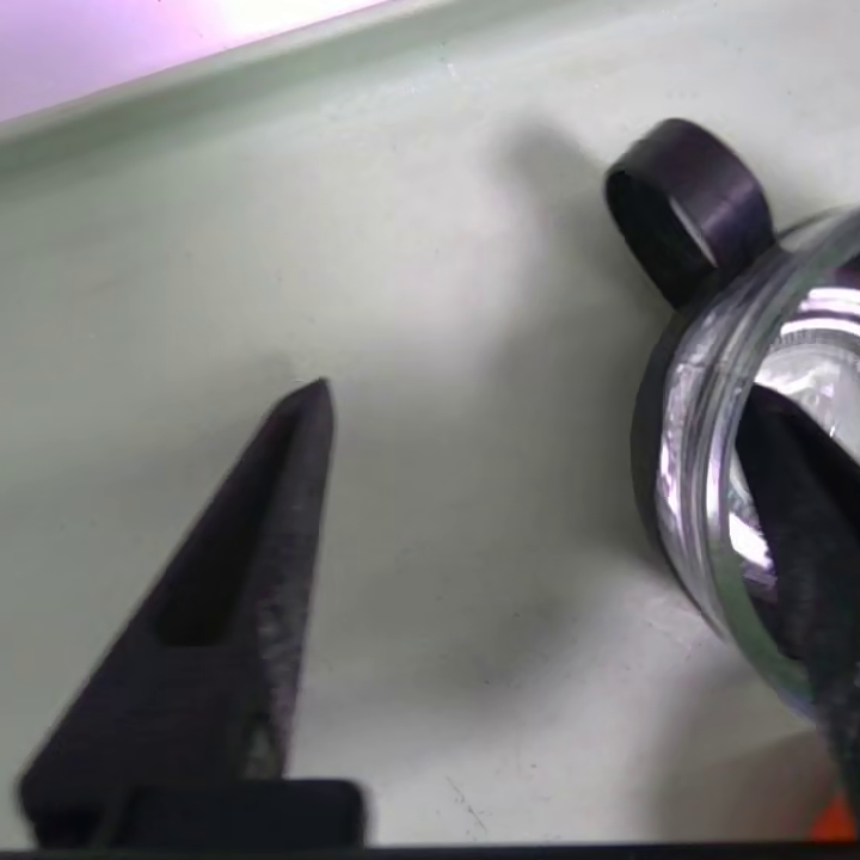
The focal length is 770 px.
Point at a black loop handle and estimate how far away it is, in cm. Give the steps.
Location: (687, 201)
Edge pixels: (631, 248), (745, 166)
Size in pixels = sqrt((745 - 631)**2 + (248 - 166)**2) = 140 px
Physical size ~ 2.4 cm
Depth = focal length * physical size / size in pixels = 770 * 2.4 / 140 = 13.2 cm
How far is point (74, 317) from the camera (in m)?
0.140
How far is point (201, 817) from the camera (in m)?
0.064
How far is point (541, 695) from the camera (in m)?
0.150
